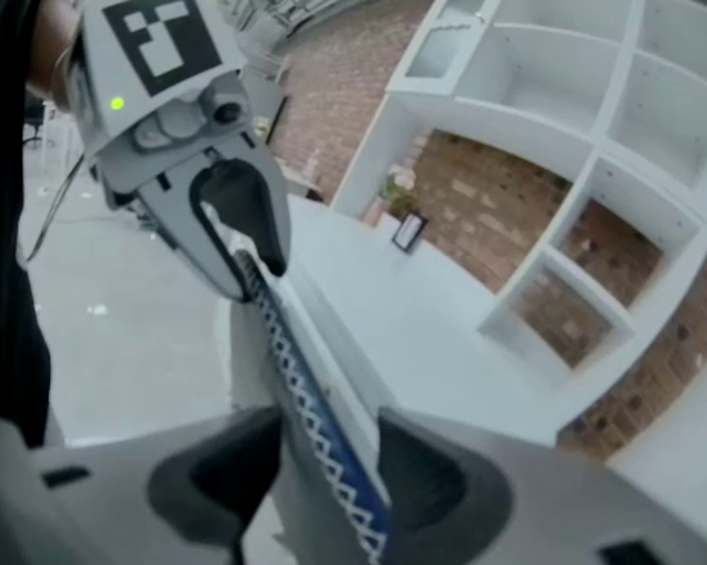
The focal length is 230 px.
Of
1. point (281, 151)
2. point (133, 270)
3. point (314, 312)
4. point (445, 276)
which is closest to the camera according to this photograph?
point (314, 312)

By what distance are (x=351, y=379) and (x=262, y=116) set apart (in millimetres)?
2905

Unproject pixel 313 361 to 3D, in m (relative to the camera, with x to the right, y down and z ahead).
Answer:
(-0.064, 0.129, 0.351)

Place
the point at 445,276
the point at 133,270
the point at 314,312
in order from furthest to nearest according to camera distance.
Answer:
the point at 133,270, the point at 445,276, the point at 314,312

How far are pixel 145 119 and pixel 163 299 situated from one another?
127.0 centimetres

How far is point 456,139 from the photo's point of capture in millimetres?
858

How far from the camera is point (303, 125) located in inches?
71.66

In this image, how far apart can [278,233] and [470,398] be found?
0.340 meters

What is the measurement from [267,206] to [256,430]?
0.478 feet

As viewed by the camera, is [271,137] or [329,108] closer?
[329,108]

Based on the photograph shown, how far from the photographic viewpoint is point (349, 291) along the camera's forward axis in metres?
0.403

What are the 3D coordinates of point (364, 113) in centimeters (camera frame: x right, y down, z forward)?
(9.5, -106.2, 127.4)

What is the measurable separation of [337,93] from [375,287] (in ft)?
5.851

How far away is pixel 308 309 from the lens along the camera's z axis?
37.9 cm

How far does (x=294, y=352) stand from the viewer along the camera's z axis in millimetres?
110

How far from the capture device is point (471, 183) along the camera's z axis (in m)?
0.820

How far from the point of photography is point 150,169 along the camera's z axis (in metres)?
0.087

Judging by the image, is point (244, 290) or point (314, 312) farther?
point (314, 312)

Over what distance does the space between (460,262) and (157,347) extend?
51.19 inches

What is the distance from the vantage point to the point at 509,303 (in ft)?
1.671

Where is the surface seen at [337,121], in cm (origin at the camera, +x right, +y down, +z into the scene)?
(-8.8, -116.5, 146.7)

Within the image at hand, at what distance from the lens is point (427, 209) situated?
958 mm
